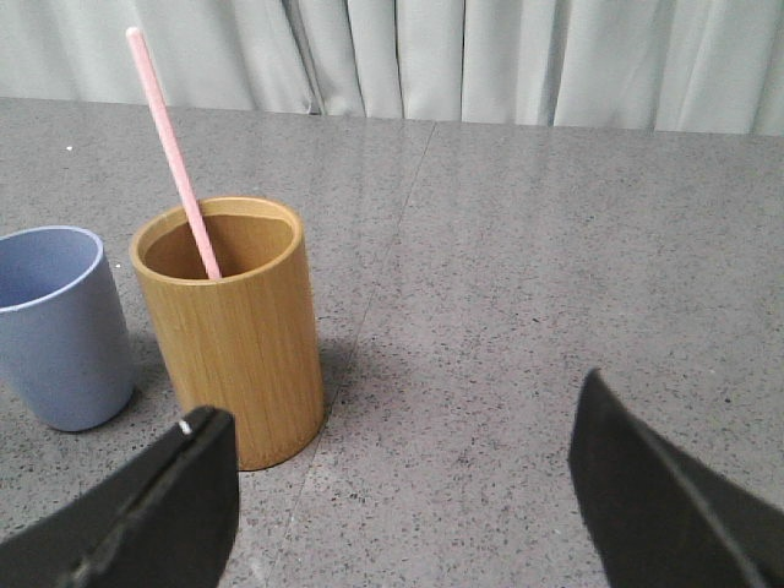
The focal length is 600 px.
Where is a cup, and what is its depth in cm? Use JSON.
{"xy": [235, 333], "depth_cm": 28.3}
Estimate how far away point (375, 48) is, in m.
0.703
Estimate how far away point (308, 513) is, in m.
0.317
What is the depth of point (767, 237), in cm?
51.4
